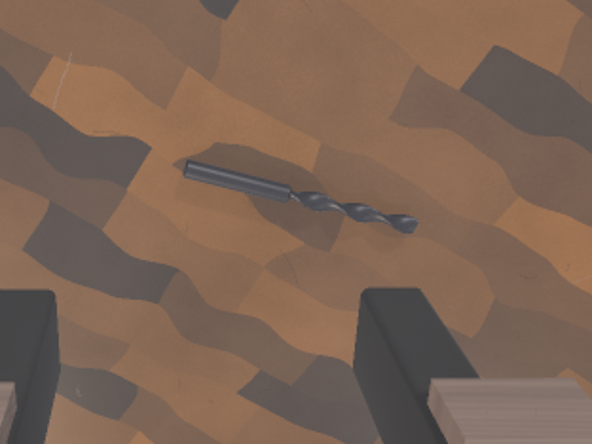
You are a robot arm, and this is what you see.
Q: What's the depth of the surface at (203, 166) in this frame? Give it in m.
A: 0.216 metres
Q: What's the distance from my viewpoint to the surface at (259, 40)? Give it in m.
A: 0.206 metres
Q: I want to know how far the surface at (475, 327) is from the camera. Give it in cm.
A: 26.2 centimetres
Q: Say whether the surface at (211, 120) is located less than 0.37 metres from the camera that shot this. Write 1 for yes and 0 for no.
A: 1
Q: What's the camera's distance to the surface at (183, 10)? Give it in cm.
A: 19.8 centimetres
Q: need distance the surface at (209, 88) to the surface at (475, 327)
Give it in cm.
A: 13.1 centimetres
